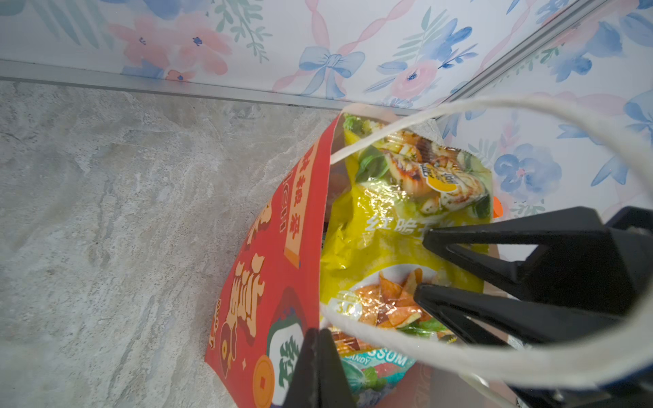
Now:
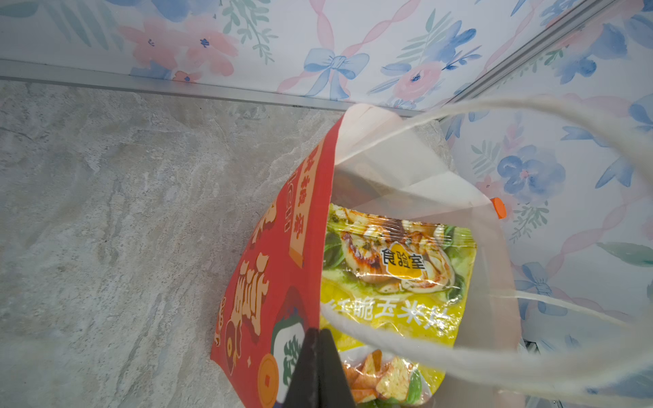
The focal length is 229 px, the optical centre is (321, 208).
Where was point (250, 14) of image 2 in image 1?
[243, 12]
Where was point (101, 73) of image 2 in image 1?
[92, 72]
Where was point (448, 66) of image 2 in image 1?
[444, 65]
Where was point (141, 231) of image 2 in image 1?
[133, 232]
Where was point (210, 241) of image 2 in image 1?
[204, 242]
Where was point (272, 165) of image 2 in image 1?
[267, 164]
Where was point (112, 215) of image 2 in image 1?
[103, 217]
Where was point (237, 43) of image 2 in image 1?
[231, 42]
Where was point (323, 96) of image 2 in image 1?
[319, 95]
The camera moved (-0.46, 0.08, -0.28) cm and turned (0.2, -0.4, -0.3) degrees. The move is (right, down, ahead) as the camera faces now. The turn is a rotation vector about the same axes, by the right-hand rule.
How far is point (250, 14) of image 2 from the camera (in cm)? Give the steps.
In image 1: (243, 12)
Lens distortion: small, but non-square pixels can throw off triangulation
Estimated depth: about 32.0 cm
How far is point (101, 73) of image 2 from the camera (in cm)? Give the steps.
In image 1: (92, 72)
Lens distortion: small, but non-square pixels can throw off triangulation
Estimated depth: about 31.7 cm
